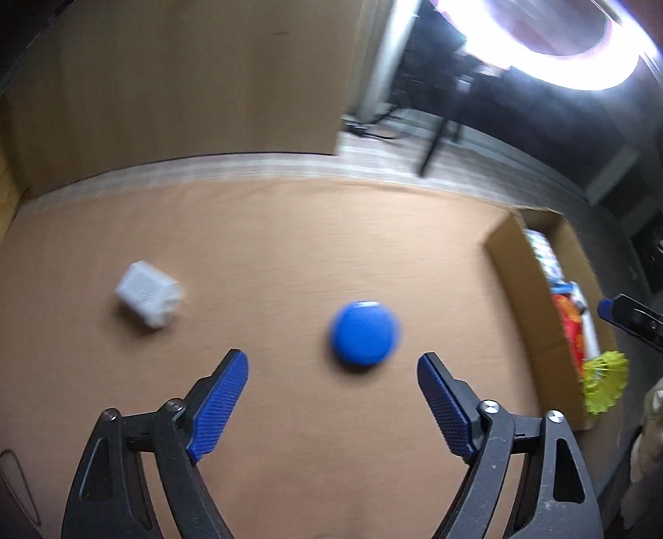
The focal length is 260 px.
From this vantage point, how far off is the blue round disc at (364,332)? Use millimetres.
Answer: About 173mm from the camera.
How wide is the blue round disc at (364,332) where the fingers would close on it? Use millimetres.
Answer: Around 50mm across.
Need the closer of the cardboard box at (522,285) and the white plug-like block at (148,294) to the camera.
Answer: The white plug-like block, it seems.
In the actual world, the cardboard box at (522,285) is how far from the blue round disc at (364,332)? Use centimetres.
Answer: Around 18.2cm.
